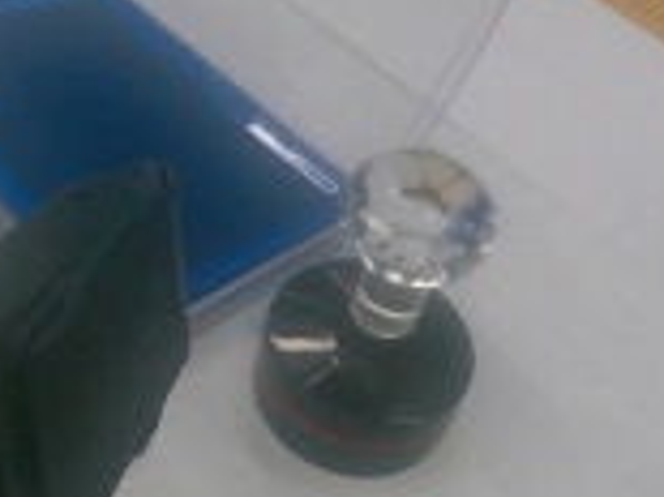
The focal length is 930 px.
Along the viewing direction, how far away is the spot at [92, 44]? In mm, please. No need to be exact. Digits only.
298
I want to know how far the spot at [507, 57] is from the camera. In mm, please. No need to be exact. Digits only.
380
In this photo, does the spot at [554, 280] lie less than 100 millimeters from the point the shot was taken from? Reply YES or NO.
NO
Distance of the spot at [507, 57] relative to the spot at [430, 164]? In mm, please. No need to be exact. Digits only.
197
Is the spot at [430, 164] further away from the camera than the spot at [259, 143]? Reply YES or NO.
NO
Report the depth value at the spot at [62, 490]. In mm, please. No need to be exact. Digits only.
76
How far does the spot at [122, 19] lie from the point of view of this shot? In mm, please. No need to be exact. Digits only.
311
How long would a straight line from the spot at [62, 490] to the spot at [92, 44] be? In mm, please. No need to be exact. Digits only.
243
